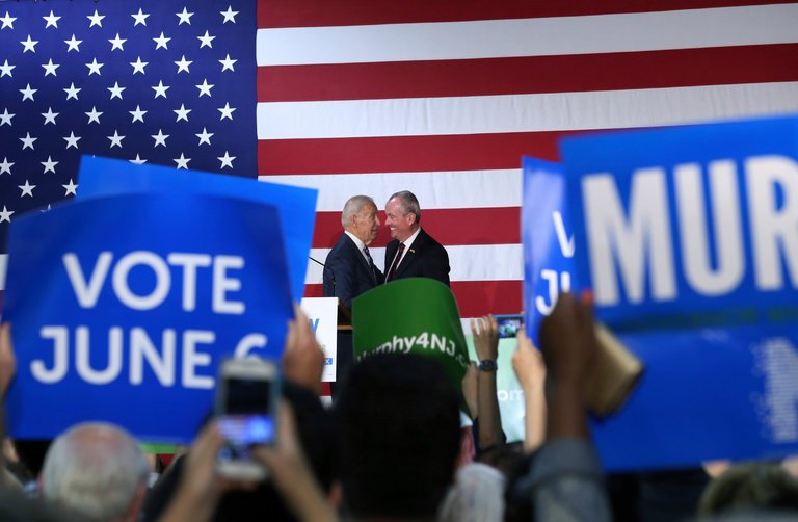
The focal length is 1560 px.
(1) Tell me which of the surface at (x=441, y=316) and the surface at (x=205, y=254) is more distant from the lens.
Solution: It's the surface at (x=441, y=316).
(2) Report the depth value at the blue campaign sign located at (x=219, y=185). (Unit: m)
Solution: Close to 3.17 m.
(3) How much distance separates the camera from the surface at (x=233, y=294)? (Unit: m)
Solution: Maybe 2.79 m.
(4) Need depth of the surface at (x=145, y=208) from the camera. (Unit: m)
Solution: About 2.79 m from the camera.
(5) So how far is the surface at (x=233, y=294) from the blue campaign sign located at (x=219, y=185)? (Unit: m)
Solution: About 0.44 m, straight-line.
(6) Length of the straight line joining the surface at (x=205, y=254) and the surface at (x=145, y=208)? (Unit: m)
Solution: Roughly 0.13 m in a straight line.
